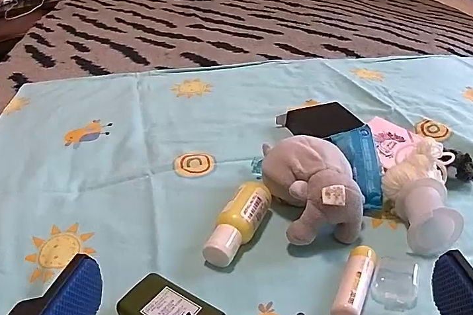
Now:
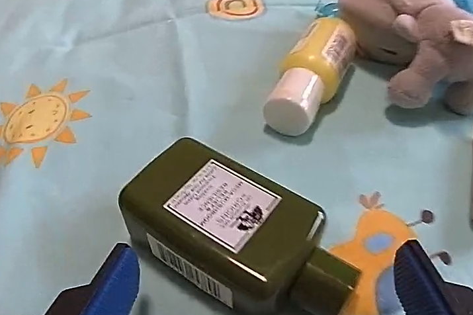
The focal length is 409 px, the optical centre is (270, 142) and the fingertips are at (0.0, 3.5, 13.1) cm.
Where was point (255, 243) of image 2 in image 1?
out of view
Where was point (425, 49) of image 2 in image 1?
[309, 206]
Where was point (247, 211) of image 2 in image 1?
[183, 314]
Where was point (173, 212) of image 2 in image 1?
out of view
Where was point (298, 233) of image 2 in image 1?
out of view
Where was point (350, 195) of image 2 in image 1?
[253, 304]
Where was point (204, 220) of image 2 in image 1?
out of view
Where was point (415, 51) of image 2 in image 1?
[305, 206]
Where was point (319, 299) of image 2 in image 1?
out of view
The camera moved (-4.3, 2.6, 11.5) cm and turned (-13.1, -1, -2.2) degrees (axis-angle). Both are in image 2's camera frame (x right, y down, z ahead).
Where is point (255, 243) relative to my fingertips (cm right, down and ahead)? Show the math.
Same point in image 1: out of view, so can't triangulate
Estimated depth ≈ 11.9 cm
Right of the camera = (x - centre x) * depth / focal length = (255 - 270) * 11.9 / 409 = -0.4 cm
Down from the camera = (y - centre y) * depth / focal length = (243 - 142) * 11.9 / 409 = 2.9 cm
From the fingertips = (right, down, depth) - fingertips = (-0.4, 2.9, 11.9) - (0.0, 3.5, 13.1) = (-0.4, -0.6, -1.2) cm
Between the fingers? yes
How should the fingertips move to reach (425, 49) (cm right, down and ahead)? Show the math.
Same point in image 1: (309, 206)
Lens distortion: too large to triangulate
Estimated depth ≈ 18.9 cm
Right of the camera ≈ 7.7 cm
Down from the camera ≈ -4.6 cm
From the fingertips = (right, down, depth) - fingertips = (7.7, -4.6, 18.9) - (0.0, 3.5, 13.1) = (7.7, -8.1, 5.8) cm
Between the fingers? no
